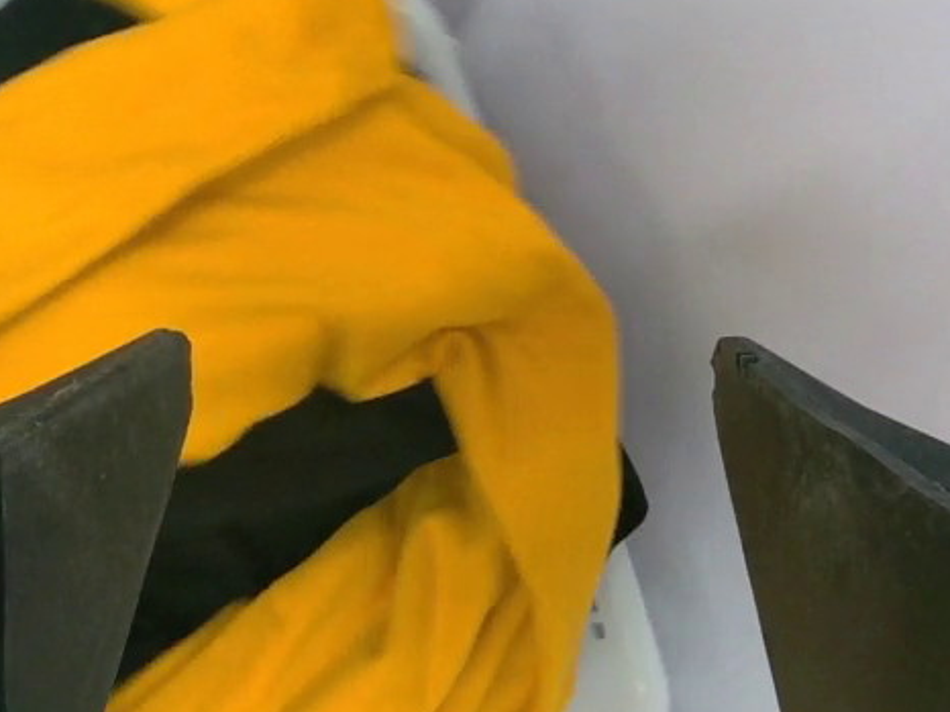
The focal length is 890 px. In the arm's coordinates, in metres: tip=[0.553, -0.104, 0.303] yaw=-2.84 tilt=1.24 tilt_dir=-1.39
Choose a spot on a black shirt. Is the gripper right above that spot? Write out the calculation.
Black shirt: pixel (296, 492)
Spot straight below the gripper: (312, 454)
Gap right in the picture ≈ -0.004 m
Gap up in the picture ≈ -0.012 m
Picture right, in the arm's axes = (cos(yaw), sin(yaw)) = (cos(-2.84), sin(-2.84)) = (-0.955, -0.297)
Picture up, in the arm's axes = (-sin(yaw), cos(yaw)) = (0.297, -0.955)
Move = gap right × picture right + gap up × picture up = -0.004 × (-0.955, -0.297) + (-0.012) × (0.297, -0.955) = (0.000, 0.013) m
Target = tip + move = (0.553, -0.104) + (0.000, 0.013) = (0.553, -0.091) m
Distance to move = √(0.000² + 0.013²) = 0.013 m
Lined up (within 0.02 m)? 0.013 < 0.02, so yes
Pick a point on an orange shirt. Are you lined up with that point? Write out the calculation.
Orange shirt: pixel (274, 166)
Spot straight below the gripper: (312, 454)
Gap right in the picture ≈ -0.023 m
Gap up in the picture ≈ 0.076 m
Picture right, in the arm's axes = (cos(yaw), sin(yaw)) = (cos(-2.84), sin(-2.84)) = (-0.955, -0.297)
Picture up, in the arm's axes = (-sin(yaw), cos(yaw)) = (0.297, -0.955)
Move = gap right × picture right + gap up × picture up = -0.023 × (-0.955, -0.297) + 0.076 × (0.297, -0.955) = (0.045, -0.066) m
Target = tip + move = (0.553, -0.104) + (0.045, -0.066) = (0.598, -0.170) m
Distance to move = √(0.045² + (-0.066)²) = 0.080 m
Lined up (within 0.02 m)? 0.080 ≥ 0.02, so no
